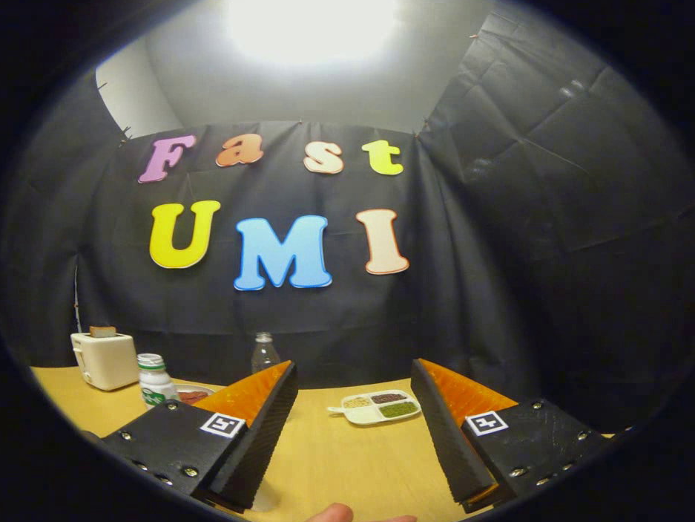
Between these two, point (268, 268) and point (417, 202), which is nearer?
point (268, 268)

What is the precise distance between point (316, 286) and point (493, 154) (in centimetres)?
83.2

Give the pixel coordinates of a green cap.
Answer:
[151, 362]

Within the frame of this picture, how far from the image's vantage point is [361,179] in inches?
40.44

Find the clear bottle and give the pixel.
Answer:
(264, 352)

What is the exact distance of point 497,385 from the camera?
613 millimetres

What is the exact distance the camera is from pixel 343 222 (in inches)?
36.69

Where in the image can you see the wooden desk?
(322, 459)

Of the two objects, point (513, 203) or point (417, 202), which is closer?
point (513, 203)

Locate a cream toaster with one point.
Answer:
[104, 358]

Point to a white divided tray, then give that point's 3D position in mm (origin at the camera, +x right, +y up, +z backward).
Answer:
[374, 408], at (49, -318, -377)

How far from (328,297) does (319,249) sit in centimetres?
20.1

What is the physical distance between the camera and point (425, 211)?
0.965 metres

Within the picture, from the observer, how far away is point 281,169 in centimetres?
96.3

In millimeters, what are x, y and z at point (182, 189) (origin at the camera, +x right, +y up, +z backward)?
(-713, 355, -828)

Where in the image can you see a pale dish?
(194, 396)

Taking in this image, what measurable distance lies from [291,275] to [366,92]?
1204 millimetres

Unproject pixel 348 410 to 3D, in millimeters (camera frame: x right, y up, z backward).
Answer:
(-1, -317, -370)

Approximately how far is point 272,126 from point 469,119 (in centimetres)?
95.5

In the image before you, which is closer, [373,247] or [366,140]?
[373,247]

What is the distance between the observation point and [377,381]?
747mm

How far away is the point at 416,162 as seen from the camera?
3.561ft

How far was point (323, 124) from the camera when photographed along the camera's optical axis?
1.129m
